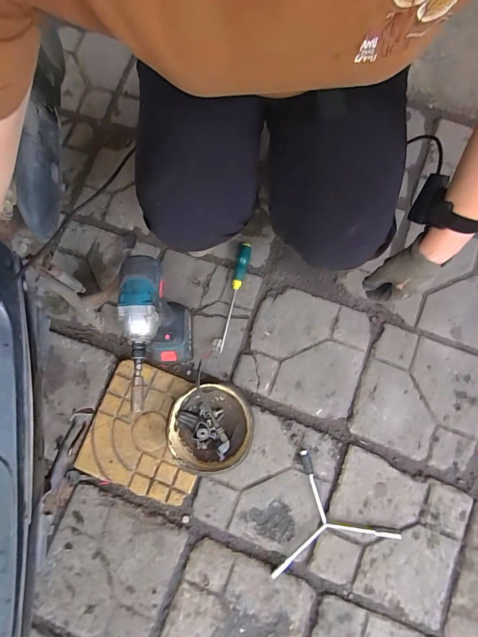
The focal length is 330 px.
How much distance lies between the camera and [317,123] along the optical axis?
14.94 inches

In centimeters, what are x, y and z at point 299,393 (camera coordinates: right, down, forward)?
(12.4, 15.3, 67.1)

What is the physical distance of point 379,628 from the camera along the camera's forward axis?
0.584 m

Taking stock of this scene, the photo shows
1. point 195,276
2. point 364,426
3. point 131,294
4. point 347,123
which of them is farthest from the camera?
point 195,276

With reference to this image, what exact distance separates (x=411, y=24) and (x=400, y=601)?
2.687 ft

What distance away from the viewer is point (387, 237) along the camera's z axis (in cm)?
43.2

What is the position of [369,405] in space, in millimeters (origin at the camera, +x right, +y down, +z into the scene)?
(260, 175, 655)

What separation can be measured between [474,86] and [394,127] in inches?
20.22

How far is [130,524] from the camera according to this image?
2.077ft

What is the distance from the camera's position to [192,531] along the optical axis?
24.94 inches

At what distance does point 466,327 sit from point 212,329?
51.9 cm

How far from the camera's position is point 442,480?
0.629m

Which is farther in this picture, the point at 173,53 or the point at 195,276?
the point at 195,276

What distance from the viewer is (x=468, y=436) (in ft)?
2.075

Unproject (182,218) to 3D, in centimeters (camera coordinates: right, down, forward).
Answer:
(-6.8, -12.1, 39.7)

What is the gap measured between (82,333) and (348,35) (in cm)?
69.5

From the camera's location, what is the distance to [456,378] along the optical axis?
0.652 m

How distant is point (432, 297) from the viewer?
0.676 meters

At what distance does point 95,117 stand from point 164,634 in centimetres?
109.4

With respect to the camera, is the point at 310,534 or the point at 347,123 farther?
the point at 310,534

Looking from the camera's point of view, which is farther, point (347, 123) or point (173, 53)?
point (347, 123)

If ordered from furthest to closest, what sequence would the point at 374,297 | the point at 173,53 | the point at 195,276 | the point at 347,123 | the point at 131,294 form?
the point at 195,276, the point at 374,297, the point at 131,294, the point at 347,123, the point at 173,53

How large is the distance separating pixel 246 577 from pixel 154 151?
0.724m
